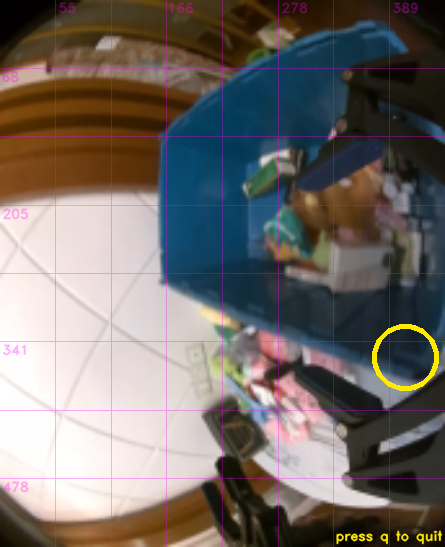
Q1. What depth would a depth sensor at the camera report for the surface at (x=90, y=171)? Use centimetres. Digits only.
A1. 47.0

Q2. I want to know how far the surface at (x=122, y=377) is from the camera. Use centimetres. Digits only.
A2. 62.0

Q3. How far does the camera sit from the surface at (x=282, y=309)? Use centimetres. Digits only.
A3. 28.4

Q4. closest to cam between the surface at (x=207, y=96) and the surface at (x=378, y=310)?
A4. surface at (x=378, y=310)

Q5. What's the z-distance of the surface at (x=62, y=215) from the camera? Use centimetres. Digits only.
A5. 50.5

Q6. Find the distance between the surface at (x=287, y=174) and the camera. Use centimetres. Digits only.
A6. 46.6

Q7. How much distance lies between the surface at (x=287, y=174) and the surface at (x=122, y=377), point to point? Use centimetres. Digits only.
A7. 82.4

